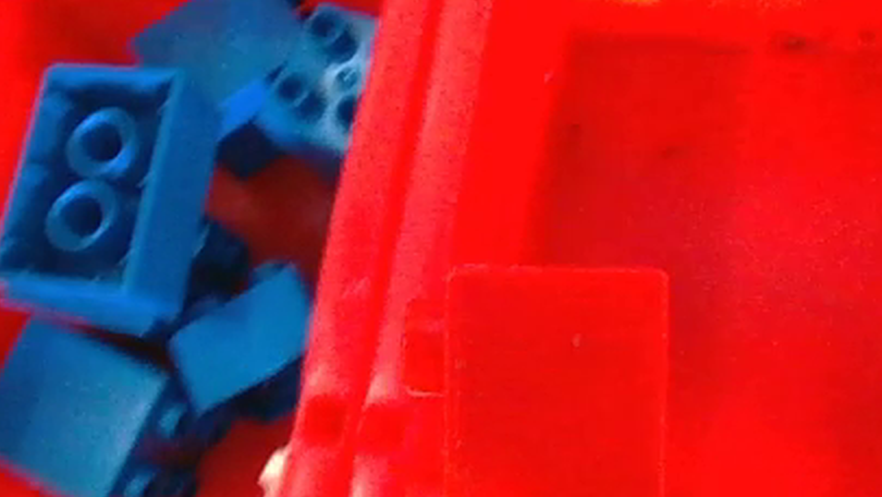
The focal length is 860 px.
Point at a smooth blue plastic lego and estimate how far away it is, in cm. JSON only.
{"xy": [99, 240], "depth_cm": 16.8}
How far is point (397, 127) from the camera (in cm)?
14.0
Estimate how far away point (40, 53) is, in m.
0.20
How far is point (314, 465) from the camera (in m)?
0.13
